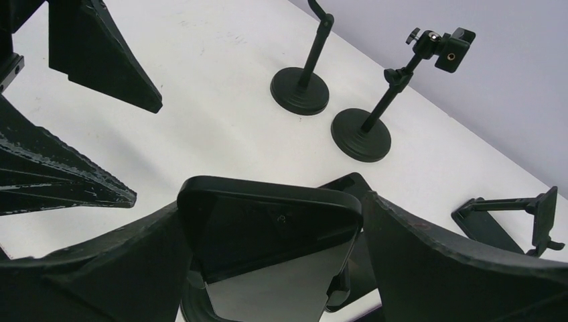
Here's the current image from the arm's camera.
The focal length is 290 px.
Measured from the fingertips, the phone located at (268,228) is 3.5cm away.
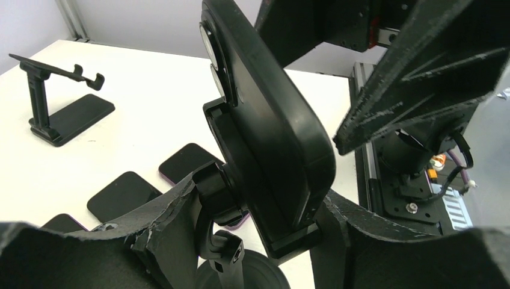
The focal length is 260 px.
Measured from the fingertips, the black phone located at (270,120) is 8.9cm away.
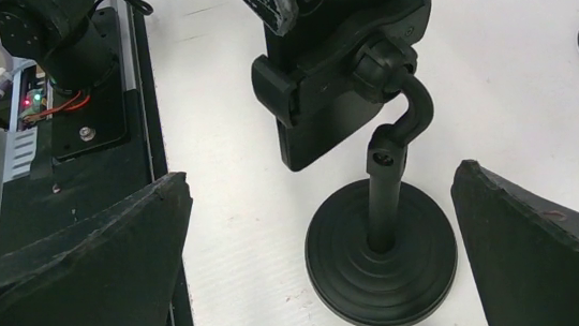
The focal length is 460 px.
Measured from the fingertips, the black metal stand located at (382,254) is 20.6cm away.
